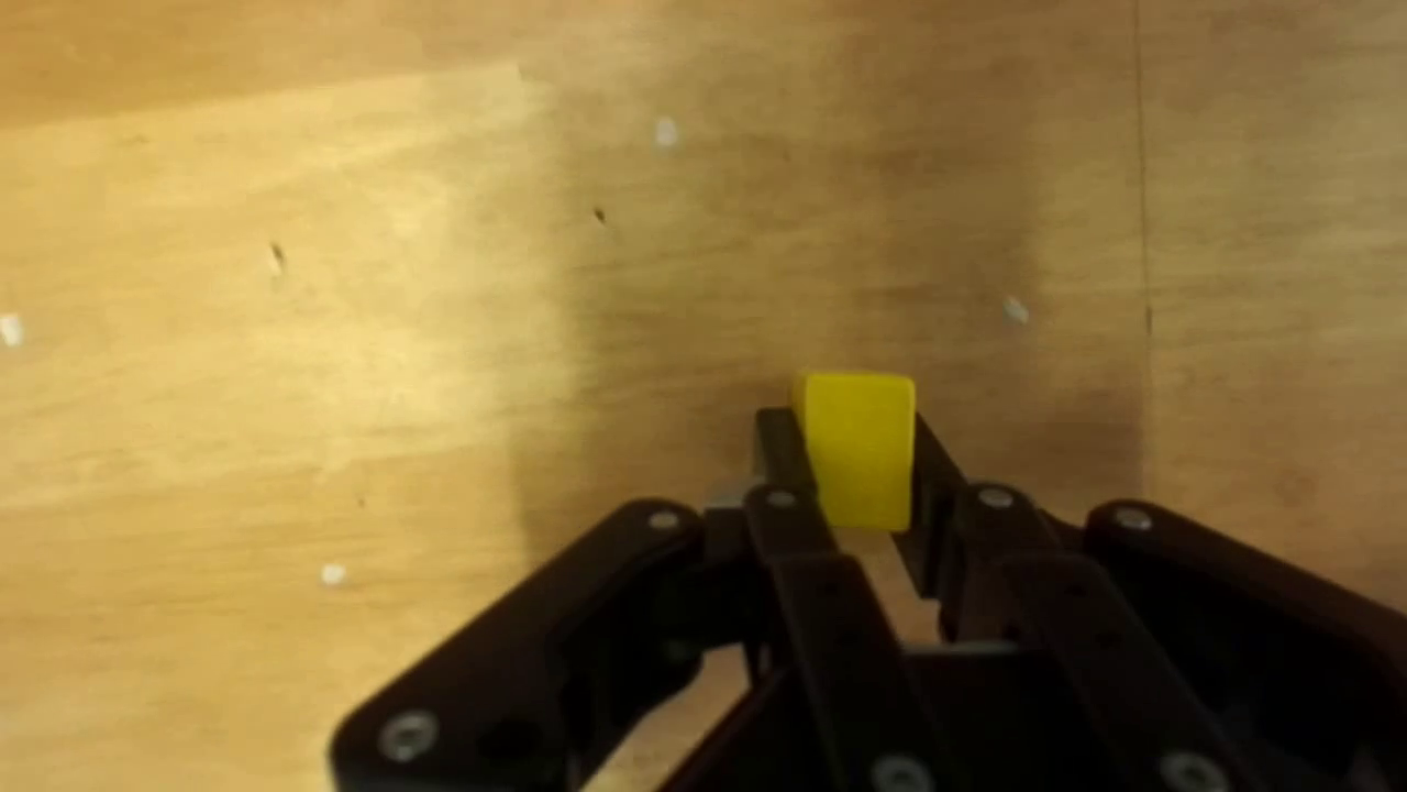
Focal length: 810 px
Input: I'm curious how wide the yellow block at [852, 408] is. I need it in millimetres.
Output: 19 mm
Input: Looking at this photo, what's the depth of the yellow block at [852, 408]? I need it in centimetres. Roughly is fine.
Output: 15 cm
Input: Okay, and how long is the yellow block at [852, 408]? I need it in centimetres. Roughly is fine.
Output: 3 cm
